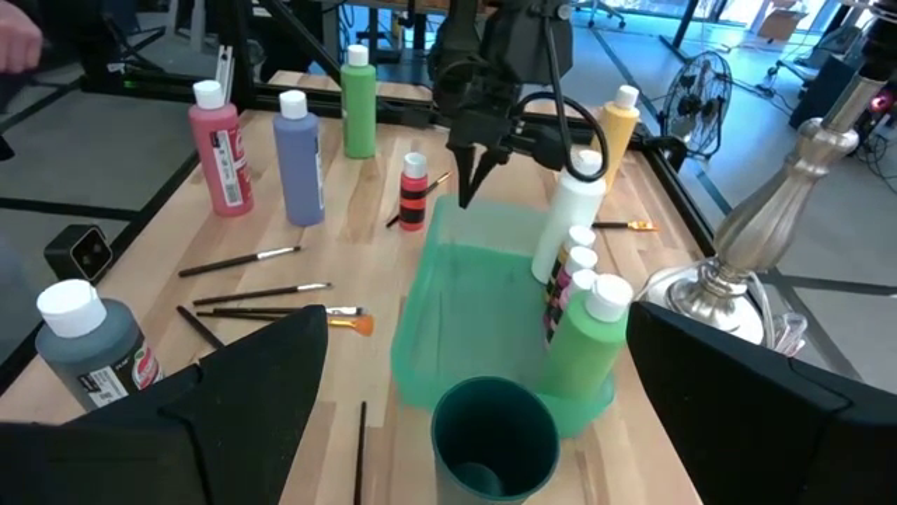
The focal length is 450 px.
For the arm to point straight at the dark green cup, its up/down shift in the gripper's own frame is twenty centimetres down.
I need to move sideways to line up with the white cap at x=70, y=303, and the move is twenty-two centimetres to the left.
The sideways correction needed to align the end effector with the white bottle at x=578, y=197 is twelve centimetres to the right.
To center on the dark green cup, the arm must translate right.
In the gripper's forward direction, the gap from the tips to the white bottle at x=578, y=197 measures thirty-five centimetres.
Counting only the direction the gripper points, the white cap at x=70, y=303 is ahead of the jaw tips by thirteen centimetres.
